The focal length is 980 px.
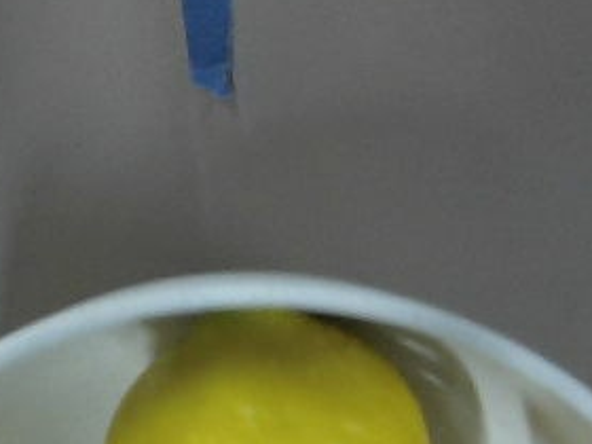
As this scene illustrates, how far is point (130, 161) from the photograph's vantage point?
197mm

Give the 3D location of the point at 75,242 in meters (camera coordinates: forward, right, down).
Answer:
(0.200, -0.046, 0.004)

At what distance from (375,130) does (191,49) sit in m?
0.040

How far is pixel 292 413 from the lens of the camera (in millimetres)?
161

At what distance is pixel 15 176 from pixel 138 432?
63 millimetres

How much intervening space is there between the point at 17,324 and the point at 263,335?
0.198 feet

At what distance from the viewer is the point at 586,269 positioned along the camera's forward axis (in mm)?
208

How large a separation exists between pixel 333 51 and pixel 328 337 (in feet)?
0.186

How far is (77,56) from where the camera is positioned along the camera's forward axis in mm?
192

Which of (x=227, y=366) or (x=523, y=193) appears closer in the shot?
(x=227, y=366)

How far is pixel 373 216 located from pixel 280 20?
44mm

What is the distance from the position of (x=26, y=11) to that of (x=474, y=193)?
0.317 ft

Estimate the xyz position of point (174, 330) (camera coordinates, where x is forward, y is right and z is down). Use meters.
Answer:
(0.202, -0.025, 0.023)

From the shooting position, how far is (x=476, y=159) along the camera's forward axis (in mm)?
202

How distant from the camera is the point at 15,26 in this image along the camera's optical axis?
7.47 inches

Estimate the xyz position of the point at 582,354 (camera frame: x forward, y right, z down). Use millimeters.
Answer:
(213, 60, 28)

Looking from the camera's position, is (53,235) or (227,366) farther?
(53,235)

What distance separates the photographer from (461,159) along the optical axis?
20.2cm

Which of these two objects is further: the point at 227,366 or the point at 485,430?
the point at 485,430

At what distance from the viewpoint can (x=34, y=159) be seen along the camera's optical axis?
0.643ft

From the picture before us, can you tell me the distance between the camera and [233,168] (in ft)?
0.652
